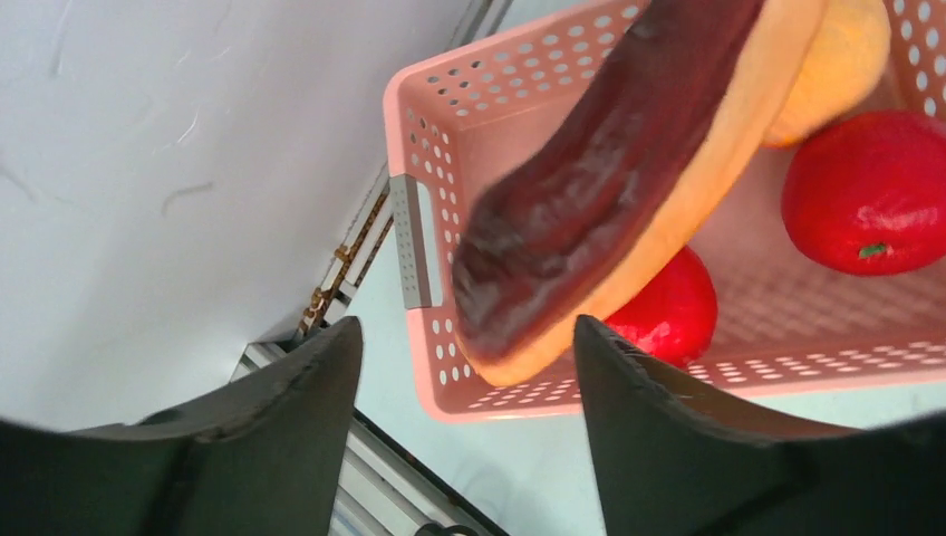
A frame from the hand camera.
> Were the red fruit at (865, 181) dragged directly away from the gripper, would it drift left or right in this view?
right
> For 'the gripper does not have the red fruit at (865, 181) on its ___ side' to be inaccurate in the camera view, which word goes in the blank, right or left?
right
